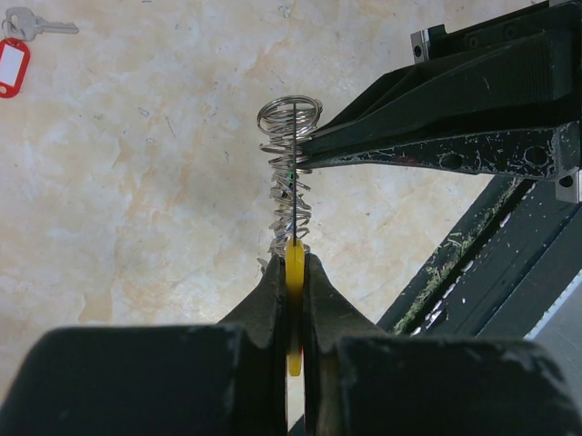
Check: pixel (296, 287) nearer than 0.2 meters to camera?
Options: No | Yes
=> Yes
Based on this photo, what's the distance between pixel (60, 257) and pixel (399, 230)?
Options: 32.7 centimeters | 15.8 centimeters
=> 32.7 centimeters
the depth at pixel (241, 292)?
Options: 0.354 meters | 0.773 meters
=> 0.354 meters
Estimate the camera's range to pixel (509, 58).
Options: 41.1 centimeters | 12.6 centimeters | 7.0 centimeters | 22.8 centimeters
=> 12.6 centimeters
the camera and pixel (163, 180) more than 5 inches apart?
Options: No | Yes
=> Yes
